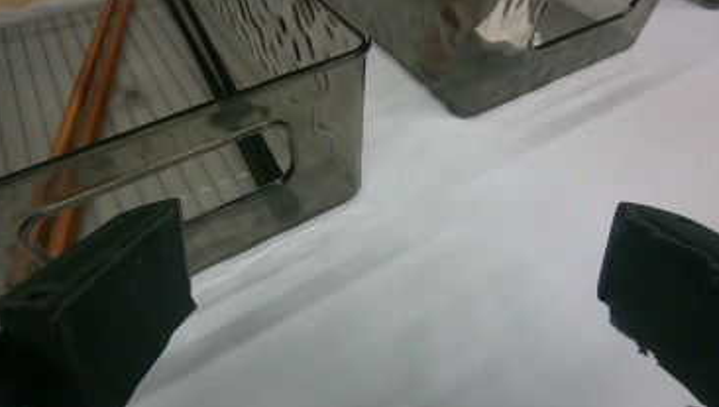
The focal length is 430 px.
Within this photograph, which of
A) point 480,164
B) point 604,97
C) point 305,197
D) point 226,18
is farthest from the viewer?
point 226,18

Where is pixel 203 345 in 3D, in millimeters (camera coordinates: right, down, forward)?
(-58, 52, 156)

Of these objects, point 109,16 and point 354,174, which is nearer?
point 354,174

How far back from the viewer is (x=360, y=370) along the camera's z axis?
0.15 m

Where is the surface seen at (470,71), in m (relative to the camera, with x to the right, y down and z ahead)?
(0.055, -0.066, 0.213)

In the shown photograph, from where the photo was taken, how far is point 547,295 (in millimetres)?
170

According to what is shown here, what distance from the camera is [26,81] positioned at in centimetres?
24.7

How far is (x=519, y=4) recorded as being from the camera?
18.8 cm

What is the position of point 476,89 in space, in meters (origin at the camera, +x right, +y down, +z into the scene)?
(0.060, -0.059, 0.220)

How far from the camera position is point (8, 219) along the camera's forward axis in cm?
11.0

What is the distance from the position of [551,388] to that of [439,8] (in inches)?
6.81

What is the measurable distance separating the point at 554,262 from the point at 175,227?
0.15 metres

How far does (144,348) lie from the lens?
0.231 feet

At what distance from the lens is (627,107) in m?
0.24

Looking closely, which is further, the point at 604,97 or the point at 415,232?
the point at 604,97

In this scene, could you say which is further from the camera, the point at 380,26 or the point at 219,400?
the point at 380,26

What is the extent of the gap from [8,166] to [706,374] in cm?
26.9

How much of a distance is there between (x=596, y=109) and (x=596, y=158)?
41 millimetres

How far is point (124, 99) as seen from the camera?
23.8 centimetres

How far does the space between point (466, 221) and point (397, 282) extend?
0.04m

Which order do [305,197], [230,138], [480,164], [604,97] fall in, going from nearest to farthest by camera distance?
[230,138], [305,197], [480,164], [604,97]

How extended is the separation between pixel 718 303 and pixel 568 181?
0.15 metres

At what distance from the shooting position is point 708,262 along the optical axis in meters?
0.07
